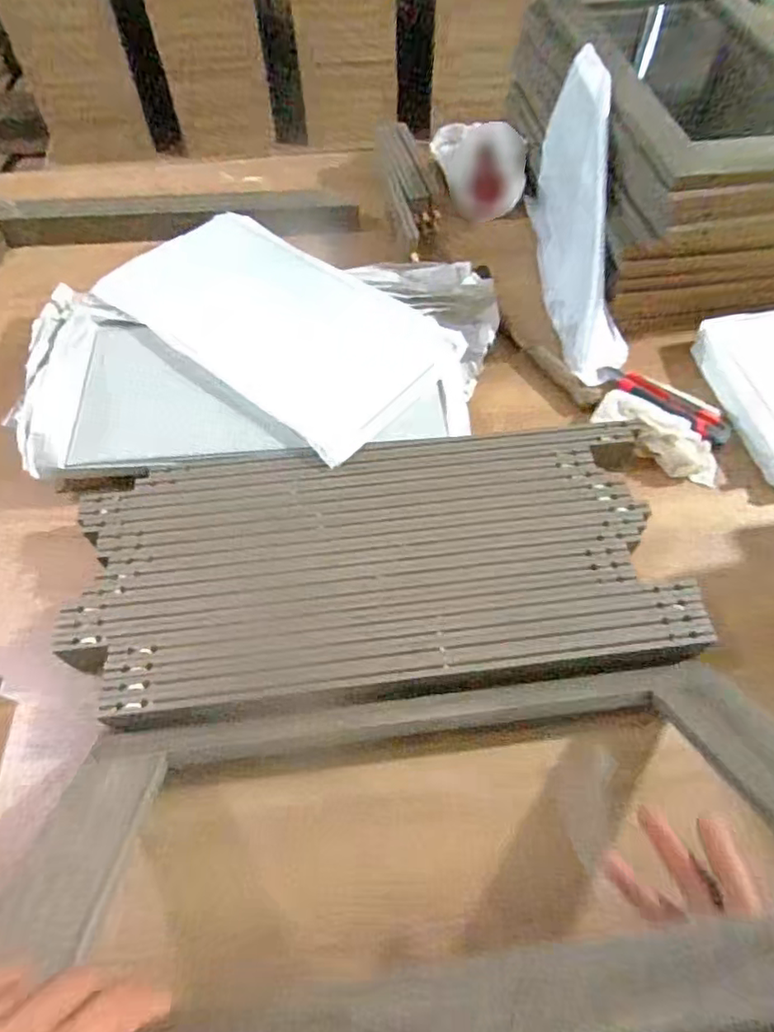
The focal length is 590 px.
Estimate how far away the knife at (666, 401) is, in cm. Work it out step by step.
Edge pixels: (609, 368), (728, 438)
Real size parallel to the image plane ≈ 16.6 cm
Size in pixels = √((728 - 609)² + (438 - 368)²) = 138 px
Distance = focal length · real size / size in pixels = 590 · 16.6 / 138 = 71.0 cm
